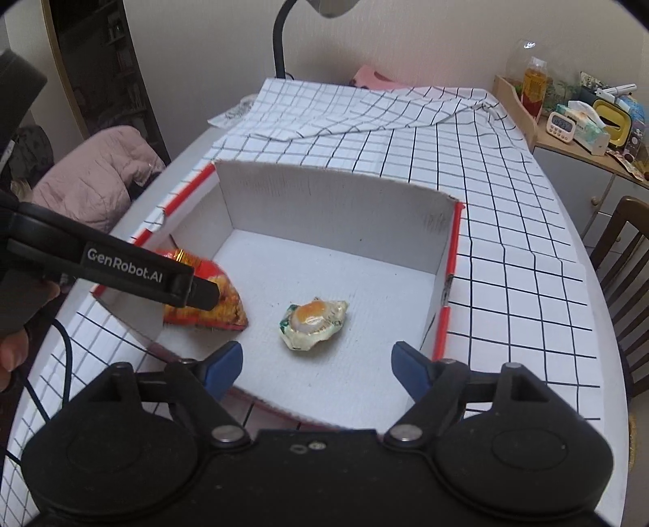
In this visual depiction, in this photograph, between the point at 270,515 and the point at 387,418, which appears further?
the point at 387,418

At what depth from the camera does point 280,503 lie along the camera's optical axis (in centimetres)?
3.9

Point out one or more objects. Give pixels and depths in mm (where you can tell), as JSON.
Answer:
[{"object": "red bag", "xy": [218, 310]}, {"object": "timer", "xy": [560, 127]}, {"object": "pink jacket", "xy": [92, 179], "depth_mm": 734}]

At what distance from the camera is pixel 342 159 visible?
503 mm

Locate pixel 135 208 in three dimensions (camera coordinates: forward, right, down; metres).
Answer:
(0.477, -0.340, -0.125)

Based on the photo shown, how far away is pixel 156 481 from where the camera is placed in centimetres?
3.8

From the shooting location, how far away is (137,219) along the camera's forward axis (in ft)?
1.488

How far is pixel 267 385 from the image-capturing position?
0.266 m

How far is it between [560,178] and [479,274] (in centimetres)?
51.5

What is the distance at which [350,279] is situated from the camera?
33.4cm

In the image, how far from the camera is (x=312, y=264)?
353mm

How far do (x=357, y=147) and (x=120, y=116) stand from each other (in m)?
3.291

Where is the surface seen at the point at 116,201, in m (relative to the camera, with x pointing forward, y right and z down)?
(0.758, -0.622, -0.229)

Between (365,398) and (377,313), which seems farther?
(377,313)

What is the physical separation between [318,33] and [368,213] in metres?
0.776

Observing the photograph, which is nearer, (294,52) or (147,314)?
(147,314)

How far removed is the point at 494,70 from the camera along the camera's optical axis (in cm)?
63.7

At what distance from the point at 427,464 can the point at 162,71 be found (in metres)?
1.271
